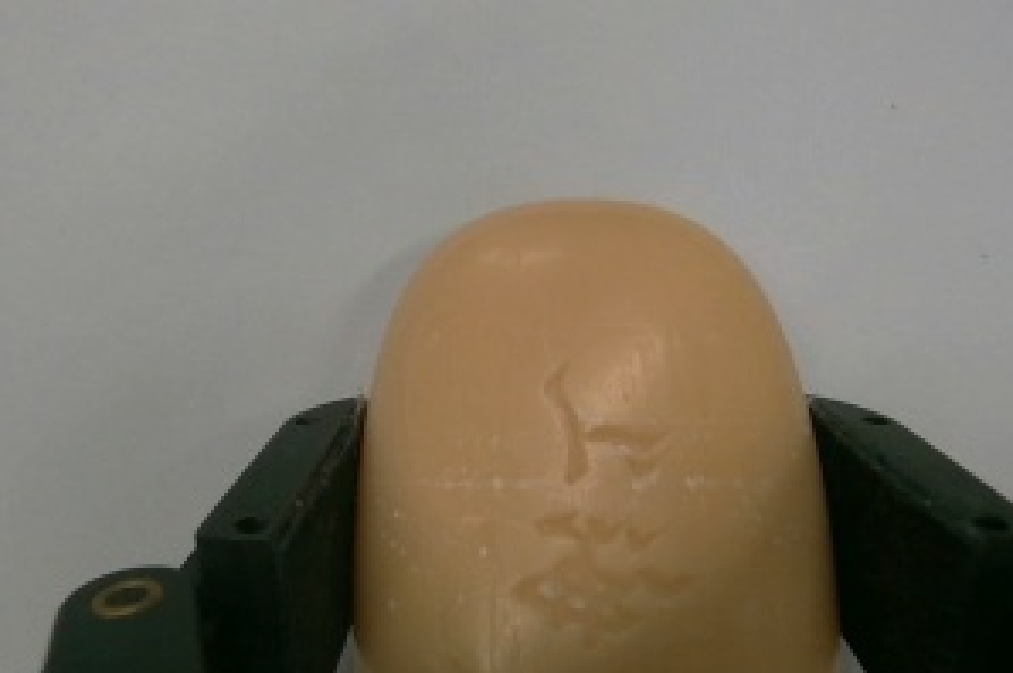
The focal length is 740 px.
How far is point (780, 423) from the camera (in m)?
0.083
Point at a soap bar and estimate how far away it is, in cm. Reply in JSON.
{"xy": [596, 610], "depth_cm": 7.2}
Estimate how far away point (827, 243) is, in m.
0.123
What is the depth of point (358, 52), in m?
0.137
